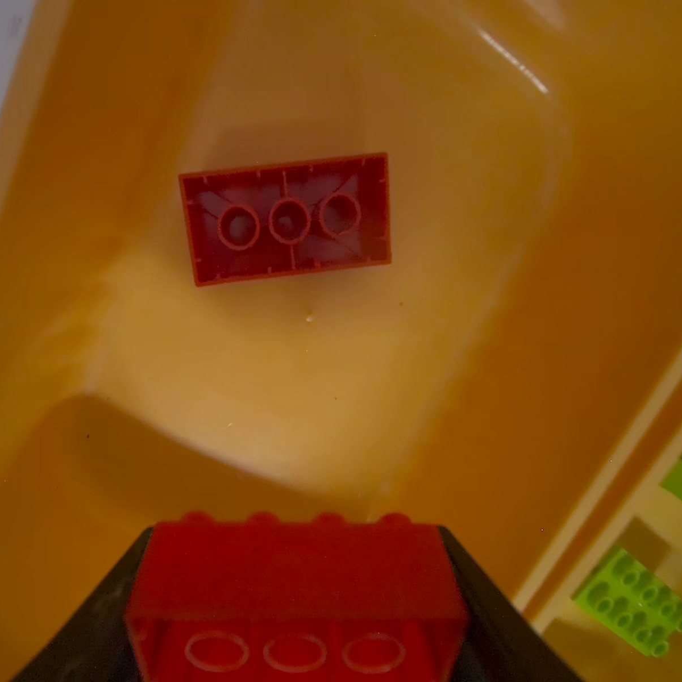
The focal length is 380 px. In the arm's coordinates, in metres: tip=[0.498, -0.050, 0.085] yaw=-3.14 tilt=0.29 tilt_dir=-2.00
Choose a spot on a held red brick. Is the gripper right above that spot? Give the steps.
Held red brick: at (293, 570)
Where the gripper would land: (290, 555)
Error right in the picture ≈ -0.003 m
Error up in the picture ≈ 0.017 m (measured parallel to the ground, though from here the point appears below the landing spot)
Picture right, in the arm's axes = (cos(yaw), sin(yaw)) = (cos(-3.14), sin(-3.14)) = (-1.000, -0.002)
Picture up, in the arm's axes = (-sin(yaw), cos(yaw)) = (0.002, -1.000)
Move = error right · picture right + error up · picture up = -0.003 · (-1.000, -0.002) + 0.017 · (0.002, -1.000) = (0.003, -0.017) m
Target = tip + move = (0.498, -0.050) + (0.003, -0.017) = (0.501, -0.067) m
Distance to move = √(0.003² + (-0.017)²) = 0.017 m
Lined up (within 0.02 m)? 0.017 < 0.02, so yes
